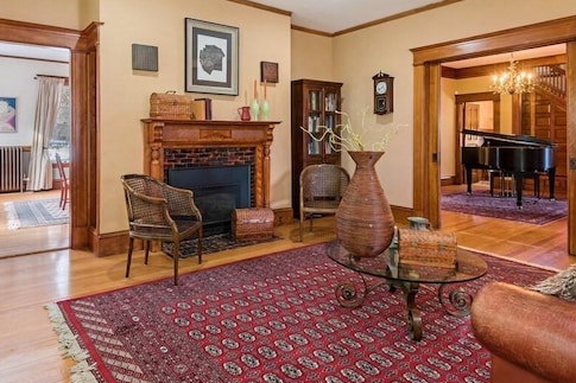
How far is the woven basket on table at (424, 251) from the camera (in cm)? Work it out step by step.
Edges: (398, 247), (457, 250)
Real span ≈ 36.9 cm
Apparent span = sqrt((457 - 398)^2 + (250 - 247)^2) = 59 px
Focal length ≈ 390 px
Depth = focal length * real span / apparent span = 390 * 36.9 / 59 = 243.9 cm
